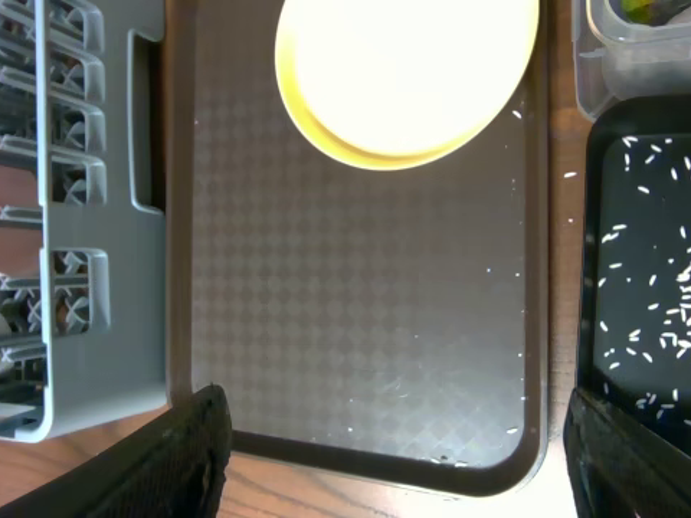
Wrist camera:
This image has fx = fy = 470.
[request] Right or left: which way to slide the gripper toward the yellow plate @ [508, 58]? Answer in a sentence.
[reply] To bring the tool in line with the yellow plate @ [508, 58], nudge it right.
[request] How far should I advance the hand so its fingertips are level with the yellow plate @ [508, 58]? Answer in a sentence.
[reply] Only counting the approach direction, the yellow plate @ [508, 58] is forward of the fingertip plane by 24.4cm.
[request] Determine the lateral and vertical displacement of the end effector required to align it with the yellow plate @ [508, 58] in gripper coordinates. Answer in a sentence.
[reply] To line the gripper up with the yellow plate @ [508, 58] in its own frame, it should move 7.1cm right and 6.4cm up.
